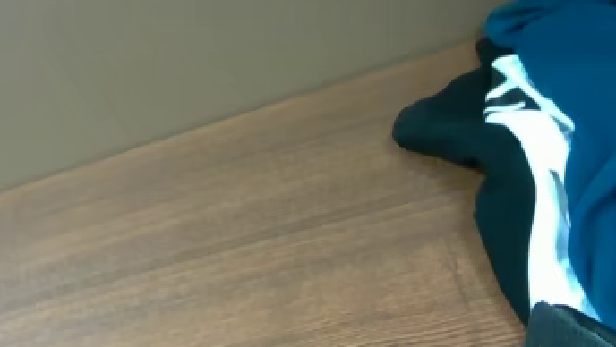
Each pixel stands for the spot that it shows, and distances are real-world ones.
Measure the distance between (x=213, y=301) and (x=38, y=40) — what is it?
0.340 meters

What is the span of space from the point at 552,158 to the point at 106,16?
1.362ft

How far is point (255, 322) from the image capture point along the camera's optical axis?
36.7 centimetres

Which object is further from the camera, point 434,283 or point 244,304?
point 244,304

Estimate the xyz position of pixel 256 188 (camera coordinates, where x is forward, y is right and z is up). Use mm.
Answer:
(493, -44, -12)

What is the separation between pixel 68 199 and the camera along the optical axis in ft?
1.909

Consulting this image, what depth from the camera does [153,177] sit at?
0.567 metres

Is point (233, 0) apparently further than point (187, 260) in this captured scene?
Yes

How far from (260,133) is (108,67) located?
0.172m

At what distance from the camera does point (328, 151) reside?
1.663 ft

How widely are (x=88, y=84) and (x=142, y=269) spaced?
237mm

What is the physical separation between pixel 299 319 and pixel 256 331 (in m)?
0.027

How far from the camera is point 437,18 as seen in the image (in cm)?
58.2

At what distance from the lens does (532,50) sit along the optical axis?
18.76 inches

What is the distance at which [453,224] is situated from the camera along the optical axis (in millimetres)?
385

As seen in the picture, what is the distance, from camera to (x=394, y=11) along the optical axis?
574 mm

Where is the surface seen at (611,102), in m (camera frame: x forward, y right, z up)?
(0.382, 0.192, 0.046)

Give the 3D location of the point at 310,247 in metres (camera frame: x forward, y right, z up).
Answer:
(0.409, 0.001, -0.050)

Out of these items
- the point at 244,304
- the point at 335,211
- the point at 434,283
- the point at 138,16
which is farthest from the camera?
the point at 138,16

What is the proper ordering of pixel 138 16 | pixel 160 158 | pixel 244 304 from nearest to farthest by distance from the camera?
pixel 244 304
pixel 138 16
pixel 160 158

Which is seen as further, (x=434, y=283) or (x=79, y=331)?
(x=79, y=331)

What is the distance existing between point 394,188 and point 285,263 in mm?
99

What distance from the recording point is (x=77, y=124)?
610 millimetres
